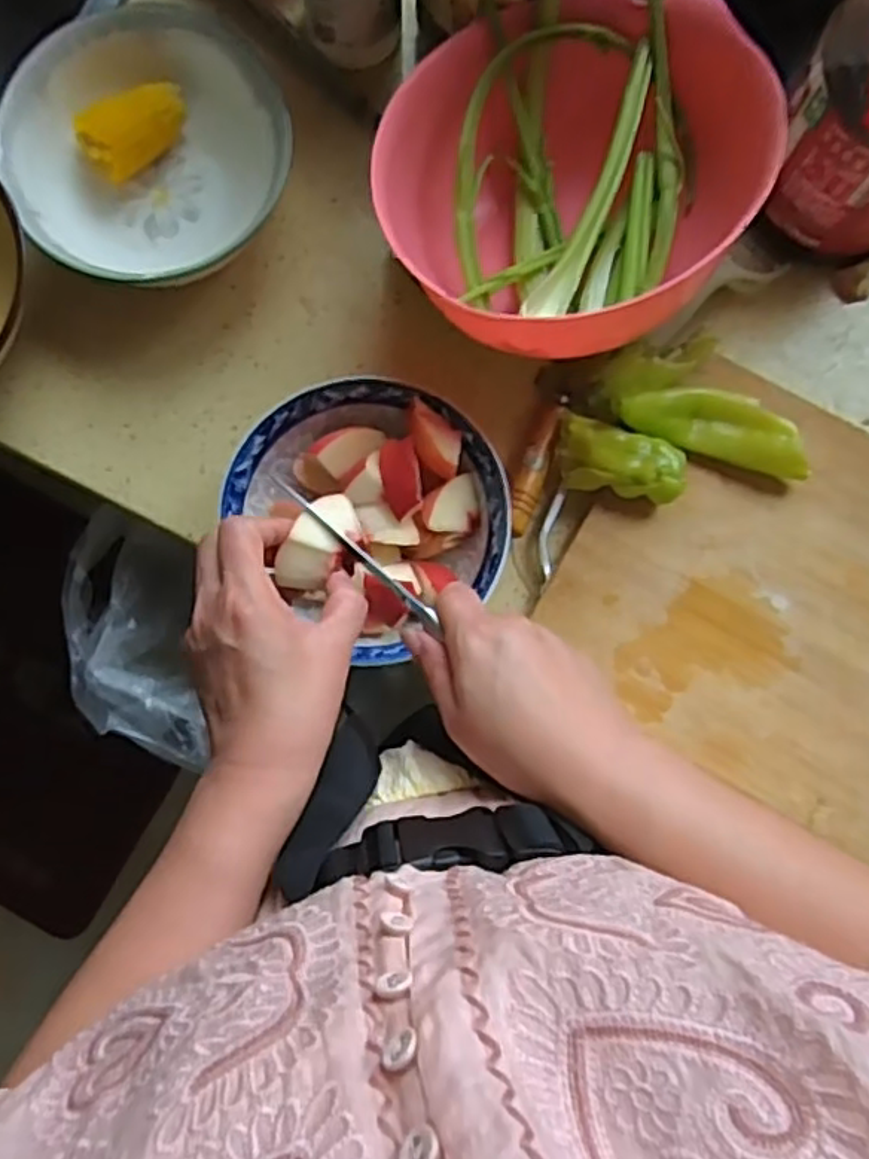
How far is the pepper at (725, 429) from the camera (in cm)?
52.5
